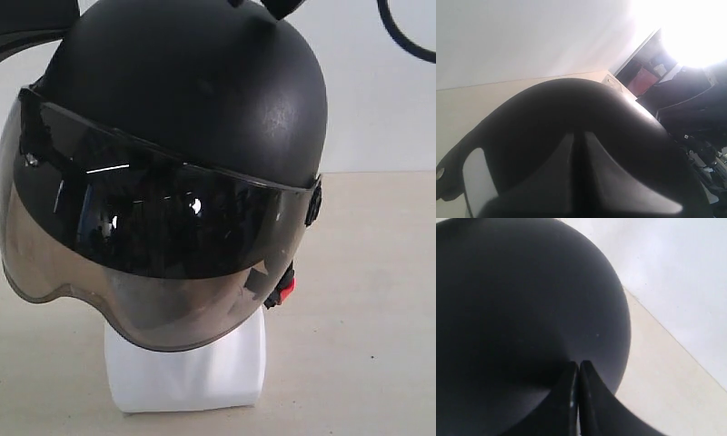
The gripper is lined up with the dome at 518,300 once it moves thirty millimetres left and forty-two millimetres up.
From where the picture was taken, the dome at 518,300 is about one hundred eight millimetres away.
